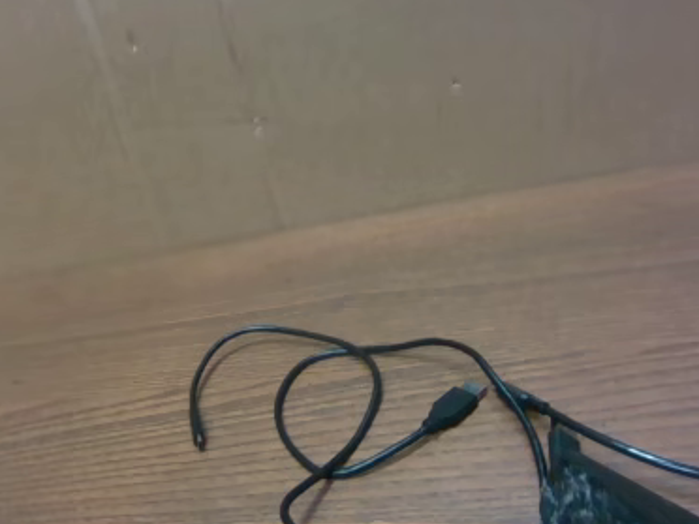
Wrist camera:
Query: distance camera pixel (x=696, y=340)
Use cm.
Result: 38.2 cm.
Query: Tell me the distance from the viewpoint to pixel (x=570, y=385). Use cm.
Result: 36.9 cm.
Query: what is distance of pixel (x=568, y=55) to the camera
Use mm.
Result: 557 mm.
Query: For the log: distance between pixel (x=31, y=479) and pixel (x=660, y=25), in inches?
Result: 23.5 in.
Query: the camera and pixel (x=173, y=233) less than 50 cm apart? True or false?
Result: False.
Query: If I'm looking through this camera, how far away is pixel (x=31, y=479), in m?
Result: 0.380 m.
